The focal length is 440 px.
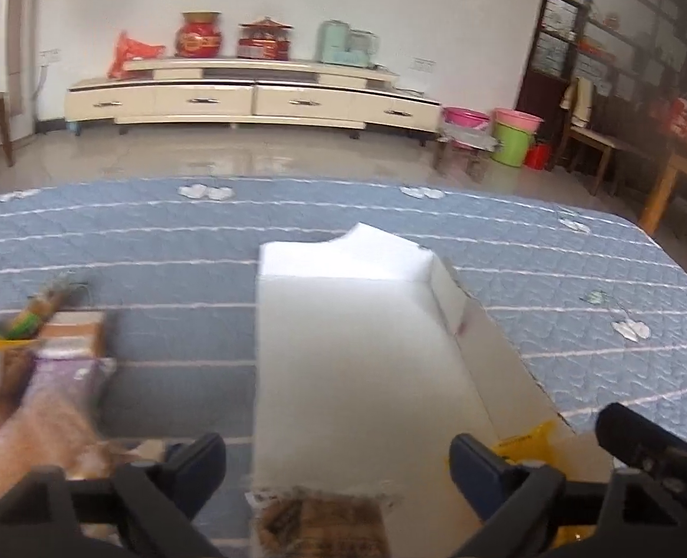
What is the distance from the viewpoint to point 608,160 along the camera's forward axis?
102.69 inches

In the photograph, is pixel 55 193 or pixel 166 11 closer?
pixel 55 193

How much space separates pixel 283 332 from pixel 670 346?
1.414 feet

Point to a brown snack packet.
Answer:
[324,527]

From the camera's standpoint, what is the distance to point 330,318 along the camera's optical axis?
349 mm

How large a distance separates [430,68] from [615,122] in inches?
63.14

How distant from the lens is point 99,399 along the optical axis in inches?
9.77

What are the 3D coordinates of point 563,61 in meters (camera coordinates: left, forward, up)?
(-1.563, 2.636, 1.630)

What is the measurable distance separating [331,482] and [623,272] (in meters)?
0.525

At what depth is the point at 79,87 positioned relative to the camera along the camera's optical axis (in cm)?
213.5

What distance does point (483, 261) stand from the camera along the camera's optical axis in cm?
47.2

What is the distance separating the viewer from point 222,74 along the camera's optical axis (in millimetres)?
2321

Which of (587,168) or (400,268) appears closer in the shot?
(400,268)

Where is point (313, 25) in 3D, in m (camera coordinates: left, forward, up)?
(0.174, 2.329, 1.525)

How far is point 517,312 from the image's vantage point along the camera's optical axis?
400mm

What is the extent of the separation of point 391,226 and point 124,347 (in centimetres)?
32.1

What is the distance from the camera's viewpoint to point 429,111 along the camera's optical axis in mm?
2525

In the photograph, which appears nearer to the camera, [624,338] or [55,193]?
[624,338]
